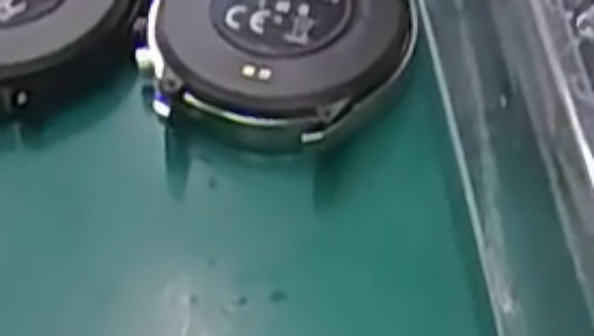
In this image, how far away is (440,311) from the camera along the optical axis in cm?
20.8

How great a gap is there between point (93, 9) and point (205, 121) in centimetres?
2.8

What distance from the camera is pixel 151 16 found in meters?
0.218

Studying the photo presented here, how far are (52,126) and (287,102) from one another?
0.140 ft

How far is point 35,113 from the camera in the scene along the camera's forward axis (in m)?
0.210

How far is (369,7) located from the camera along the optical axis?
8.27 inches

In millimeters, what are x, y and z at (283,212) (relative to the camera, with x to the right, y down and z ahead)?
(-2, 7, 208)

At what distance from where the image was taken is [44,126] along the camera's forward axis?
0.211m

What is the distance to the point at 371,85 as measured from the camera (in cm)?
20.1

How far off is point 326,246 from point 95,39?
0.052 metres

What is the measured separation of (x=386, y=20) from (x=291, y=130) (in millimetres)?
28

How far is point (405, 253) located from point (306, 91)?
0.101 feet

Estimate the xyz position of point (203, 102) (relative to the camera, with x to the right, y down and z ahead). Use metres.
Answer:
(-0.015, -0.011, 0.205)

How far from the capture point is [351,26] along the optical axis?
204mm

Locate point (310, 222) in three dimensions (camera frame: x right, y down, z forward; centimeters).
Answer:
(0.2, 0.9, 20.8)

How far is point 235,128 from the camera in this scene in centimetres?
20.4

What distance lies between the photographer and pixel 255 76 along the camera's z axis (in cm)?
20.2
